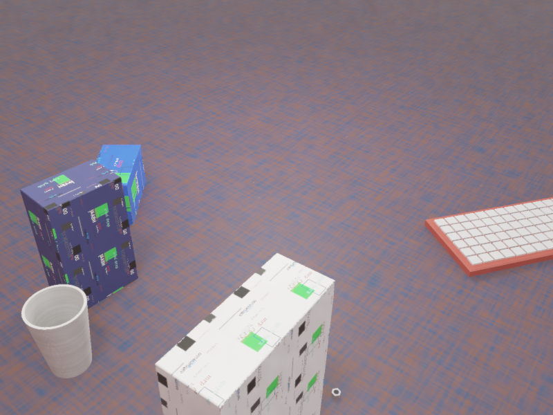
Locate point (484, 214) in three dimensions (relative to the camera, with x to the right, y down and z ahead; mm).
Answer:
(344, 12, 900)

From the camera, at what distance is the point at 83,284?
707 millimetres

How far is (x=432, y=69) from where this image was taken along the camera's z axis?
1.464 meters

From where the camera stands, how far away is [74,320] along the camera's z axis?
591 mm

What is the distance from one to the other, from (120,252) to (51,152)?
0.436 metres

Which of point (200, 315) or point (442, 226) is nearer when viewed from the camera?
point (200, 315)

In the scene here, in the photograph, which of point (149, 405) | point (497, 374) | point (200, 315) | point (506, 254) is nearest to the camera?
point (149, 405)

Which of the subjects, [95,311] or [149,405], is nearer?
[149,405]

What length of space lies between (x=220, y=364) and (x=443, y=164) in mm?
774

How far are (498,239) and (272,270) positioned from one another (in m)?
0.495

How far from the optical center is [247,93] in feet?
4.297

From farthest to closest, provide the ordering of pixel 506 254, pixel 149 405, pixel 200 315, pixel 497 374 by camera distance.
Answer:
pixel 506 254
pixel 200 315
pixel 497 374
pixel 149 405

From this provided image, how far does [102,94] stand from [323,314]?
3.225ft

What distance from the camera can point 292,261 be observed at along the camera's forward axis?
0.507 m

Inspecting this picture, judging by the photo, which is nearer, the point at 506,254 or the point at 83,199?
the point at 83,199

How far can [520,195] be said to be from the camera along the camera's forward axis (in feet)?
3.214

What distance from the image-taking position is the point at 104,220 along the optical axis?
691 millimetres

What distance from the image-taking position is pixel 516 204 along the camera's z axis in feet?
3.056

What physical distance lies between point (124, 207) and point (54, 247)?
0.320 ft

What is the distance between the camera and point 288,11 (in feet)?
6.130

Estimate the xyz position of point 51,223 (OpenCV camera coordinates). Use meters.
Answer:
(-0.260, 0.018, 0.632)

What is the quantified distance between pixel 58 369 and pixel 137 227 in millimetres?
295

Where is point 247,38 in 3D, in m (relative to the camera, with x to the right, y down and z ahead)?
(-0.086, -0.506, 1.634)
